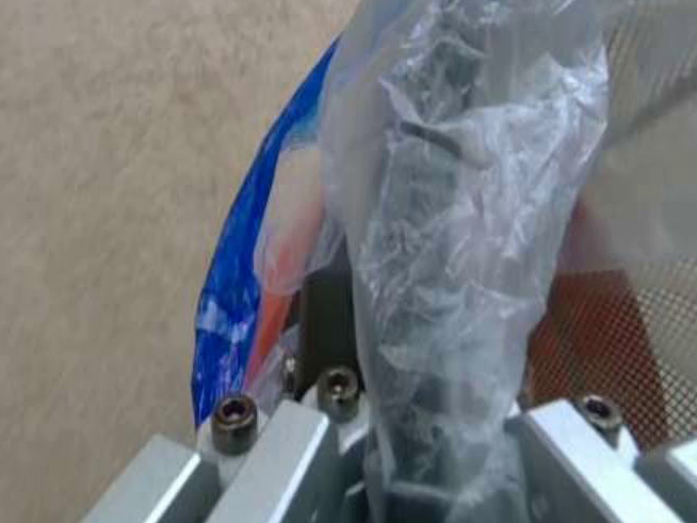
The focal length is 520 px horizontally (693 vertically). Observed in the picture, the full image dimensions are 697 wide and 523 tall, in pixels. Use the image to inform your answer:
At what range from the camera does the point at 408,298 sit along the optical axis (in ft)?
0.315

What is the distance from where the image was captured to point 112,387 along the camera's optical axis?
0.373 metres

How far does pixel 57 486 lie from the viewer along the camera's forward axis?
34.4cm

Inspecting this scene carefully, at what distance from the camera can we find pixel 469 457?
0.090 m

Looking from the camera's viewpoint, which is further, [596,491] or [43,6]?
[43,6]

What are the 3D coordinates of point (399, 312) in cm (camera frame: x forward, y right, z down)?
(9.6, 0.9, 0.7)

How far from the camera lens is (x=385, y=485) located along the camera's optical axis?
0.299 feet

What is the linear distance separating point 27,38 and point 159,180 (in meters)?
0.142

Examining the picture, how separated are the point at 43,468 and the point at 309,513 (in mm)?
338

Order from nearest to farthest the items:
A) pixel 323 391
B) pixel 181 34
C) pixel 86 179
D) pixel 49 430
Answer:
pixel 323 391 → pixel 49 430 → pixel 86 179 → pixel 181 34

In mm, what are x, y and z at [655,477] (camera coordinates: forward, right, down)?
(82, 47, 25)

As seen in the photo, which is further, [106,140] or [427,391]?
[106,140]

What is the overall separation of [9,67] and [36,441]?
0.227 m

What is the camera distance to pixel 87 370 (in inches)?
14.52

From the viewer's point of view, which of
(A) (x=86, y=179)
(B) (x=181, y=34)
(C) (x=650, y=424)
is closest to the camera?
(C) (x=650, y=424)

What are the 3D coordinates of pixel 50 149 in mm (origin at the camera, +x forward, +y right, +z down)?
(402, -236, -66)

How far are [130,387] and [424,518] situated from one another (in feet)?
1.112

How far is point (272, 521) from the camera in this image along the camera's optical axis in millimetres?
70

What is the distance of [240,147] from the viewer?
468mm

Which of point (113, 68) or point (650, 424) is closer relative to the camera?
point (650, 424)

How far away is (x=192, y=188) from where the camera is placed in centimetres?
43.9
